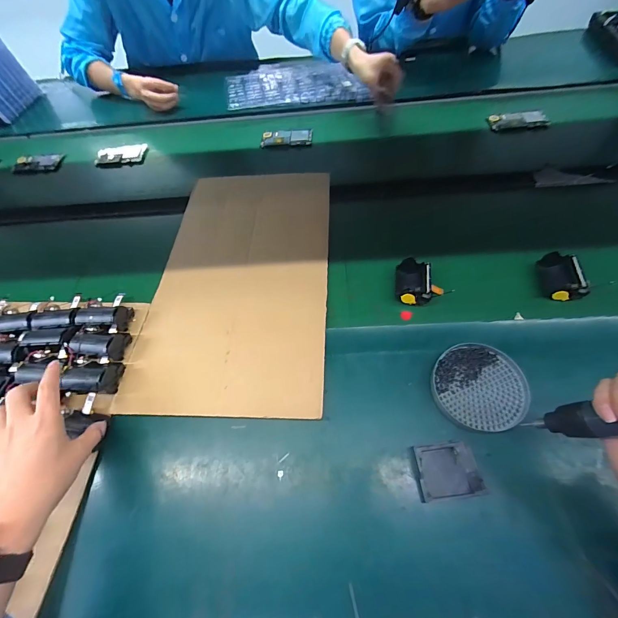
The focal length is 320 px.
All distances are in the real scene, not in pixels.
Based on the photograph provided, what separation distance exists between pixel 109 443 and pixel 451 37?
136.0 cm

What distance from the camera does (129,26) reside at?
942 millimetres

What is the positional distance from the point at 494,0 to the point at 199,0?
0.770m

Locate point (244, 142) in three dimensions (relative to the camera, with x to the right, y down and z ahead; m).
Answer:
(-0.161, -0.418, 0.804)

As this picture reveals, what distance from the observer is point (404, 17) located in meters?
0.802

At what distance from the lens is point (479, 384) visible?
423mm

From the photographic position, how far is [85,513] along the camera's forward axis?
403 mm

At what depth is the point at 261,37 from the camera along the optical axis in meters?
1.038

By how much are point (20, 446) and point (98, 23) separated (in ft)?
3.811

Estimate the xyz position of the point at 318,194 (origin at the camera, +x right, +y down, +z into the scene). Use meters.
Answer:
(0.019, -0.234, 0.657)

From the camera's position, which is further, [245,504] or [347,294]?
[347,294]

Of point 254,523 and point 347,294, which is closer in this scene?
point 254,523

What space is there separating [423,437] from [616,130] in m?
1.098

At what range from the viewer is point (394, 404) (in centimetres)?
42.7

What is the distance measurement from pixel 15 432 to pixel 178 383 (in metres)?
0.178

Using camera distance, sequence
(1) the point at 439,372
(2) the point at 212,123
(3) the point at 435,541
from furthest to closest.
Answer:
(2) the point at 212,123
(1) the point at 439,372
(3) the point at 435,541

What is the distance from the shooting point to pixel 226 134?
815 mm

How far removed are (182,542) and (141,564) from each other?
5.2 cm

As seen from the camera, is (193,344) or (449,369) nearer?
(449,369)

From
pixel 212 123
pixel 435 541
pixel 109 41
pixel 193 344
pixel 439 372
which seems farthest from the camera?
pixel 109 41

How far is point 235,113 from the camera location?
831mm

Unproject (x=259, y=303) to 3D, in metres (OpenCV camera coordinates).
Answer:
(-0.083, -0.009, 0.536)

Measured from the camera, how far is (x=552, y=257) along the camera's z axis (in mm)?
511
